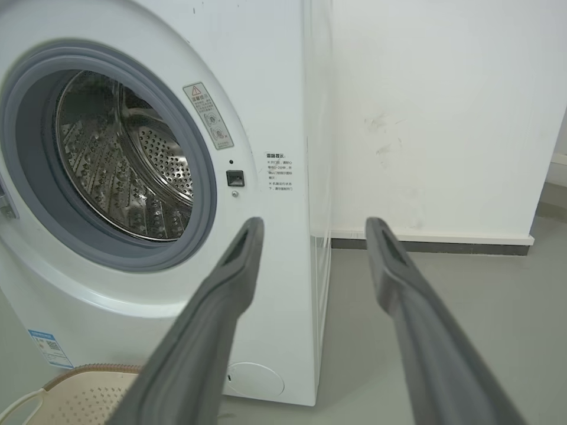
**Point 99,199 closer than point 25,26? (Y/N)**
N.

**What depth would a depth sensor at the camera report for point 218,197?**
Around 415 mm.

**From where this photo was taken, how far away is point 240,164?**
Around 385 mm.

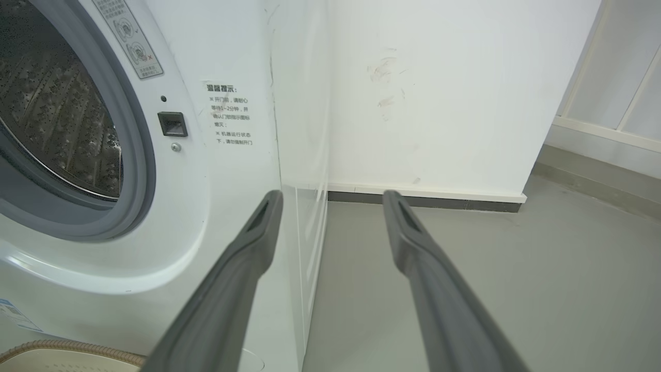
**Point 65,334 closer than point 262,61? (Y/N)**
N.

**What depth would a depth sensor at the camera report for point 497,272?**
Around 684 mm.

**From where this photo was taken, how far away is point 359,153?**
Around 874 mm.

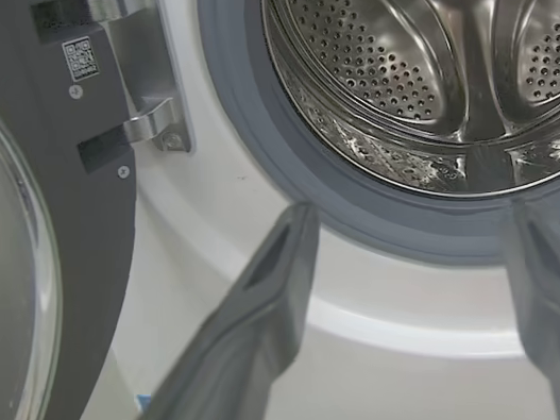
**What depth would a depth sensor at the camera report for point 242,104?**
Around 368 mm.

**From where this photo was taken, how far away is point 141,53?**
Around 363 mm.

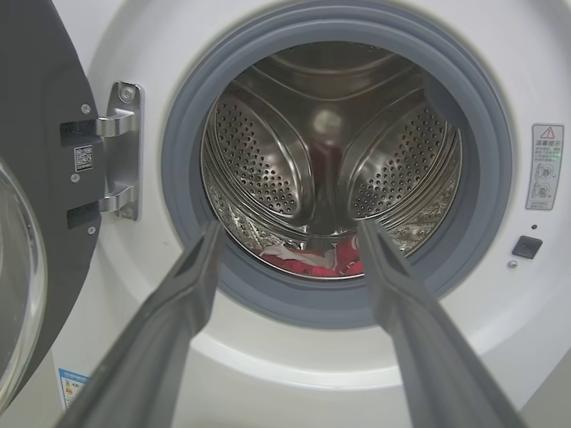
**What depth would a depth sensor at the camera report for point 183,87?**
Around 316 mm.

**From where this photo was taken, how far away is point 514,331?**
Around 361 mm.

